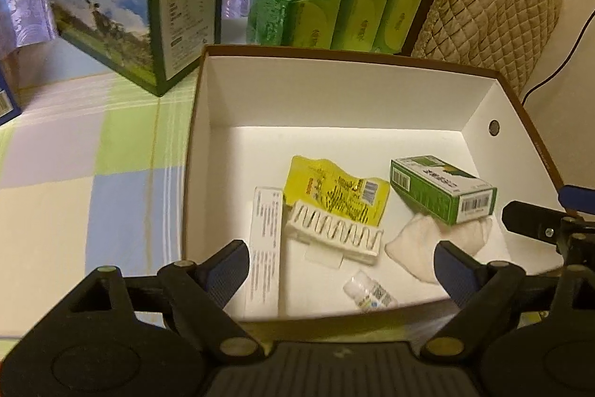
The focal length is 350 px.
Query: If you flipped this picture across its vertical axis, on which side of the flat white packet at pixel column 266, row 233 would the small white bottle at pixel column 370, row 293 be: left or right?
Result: left
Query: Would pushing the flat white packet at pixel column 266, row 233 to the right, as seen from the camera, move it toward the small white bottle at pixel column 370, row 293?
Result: yes
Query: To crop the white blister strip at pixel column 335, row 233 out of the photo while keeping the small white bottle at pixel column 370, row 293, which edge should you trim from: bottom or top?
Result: top
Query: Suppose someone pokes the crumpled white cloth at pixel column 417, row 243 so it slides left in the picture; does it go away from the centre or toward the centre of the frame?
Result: toward the centre
